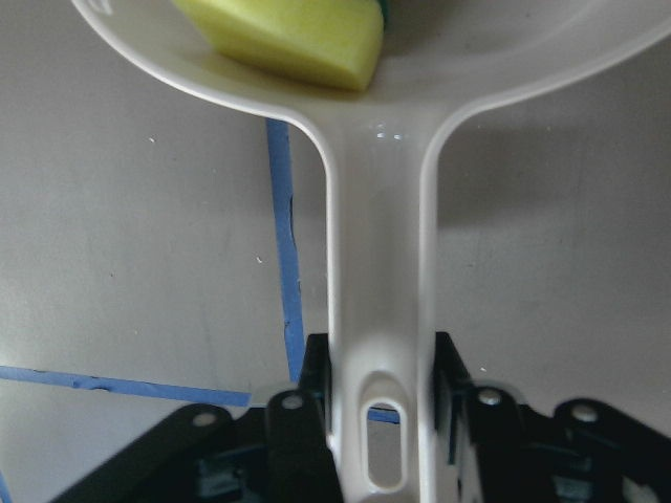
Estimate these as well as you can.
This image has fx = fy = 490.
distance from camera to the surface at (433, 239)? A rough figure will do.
About 15cm.
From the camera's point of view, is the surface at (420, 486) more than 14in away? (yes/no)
no
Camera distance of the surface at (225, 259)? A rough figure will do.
About 25cm from the camera.
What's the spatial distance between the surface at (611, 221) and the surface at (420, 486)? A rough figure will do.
14cm or so.
